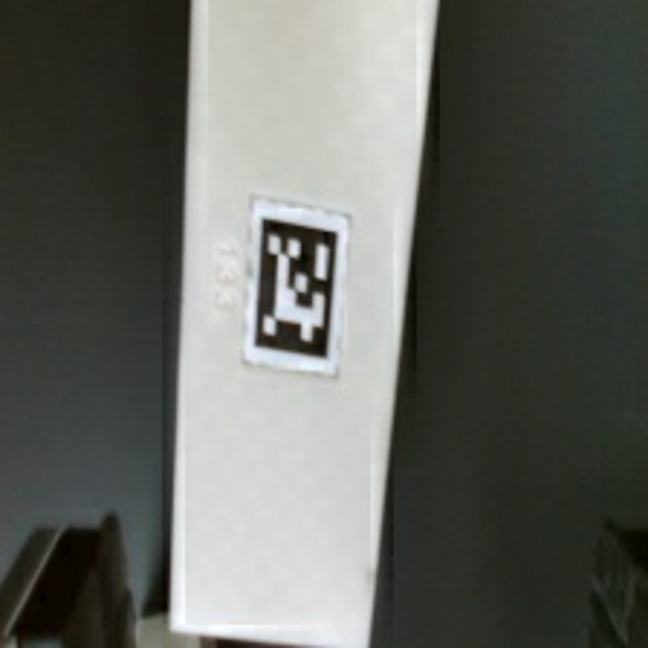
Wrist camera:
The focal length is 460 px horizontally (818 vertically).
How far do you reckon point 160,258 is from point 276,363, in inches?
2.0 in

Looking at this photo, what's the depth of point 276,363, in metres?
0.121 m

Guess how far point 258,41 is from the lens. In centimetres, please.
11.0 cm

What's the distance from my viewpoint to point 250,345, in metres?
0.120 m

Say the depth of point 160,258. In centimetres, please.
14.7 cm

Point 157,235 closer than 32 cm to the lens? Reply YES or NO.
YES

